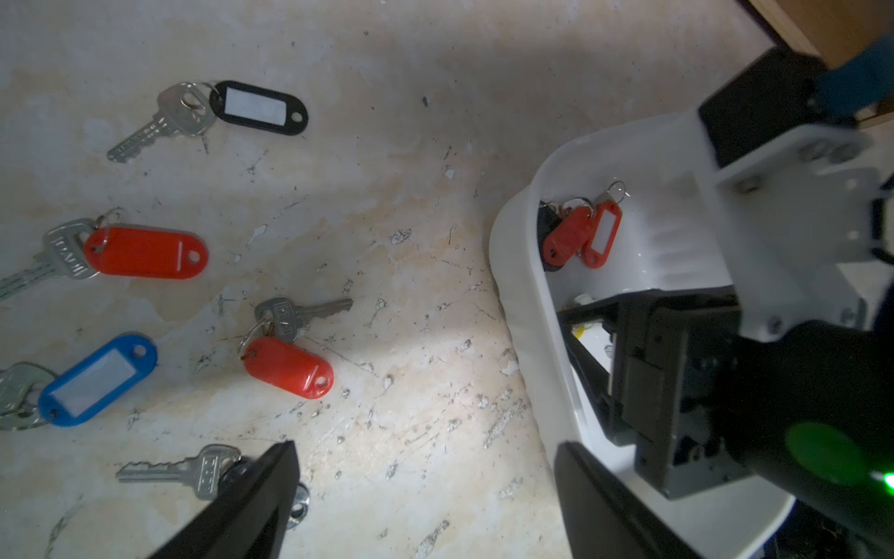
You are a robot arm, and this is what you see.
Q1. Looking at the gripper, is the black-tagged key located at (247,105) off to its left or its right?
A1. Left.

Q2. how far ahead along the gripper direction is the black-tagged key located at (247,105)
A2. 5.2 inches.

Q3. Left or right of the gripper: the blue key tag located at (91,385)?
A3. Left.

Q4. Along the line the hand is pointing, how far ahead of the fingertips does the blue key tag located at (91,385) lie?
A4. 1.9 inches.

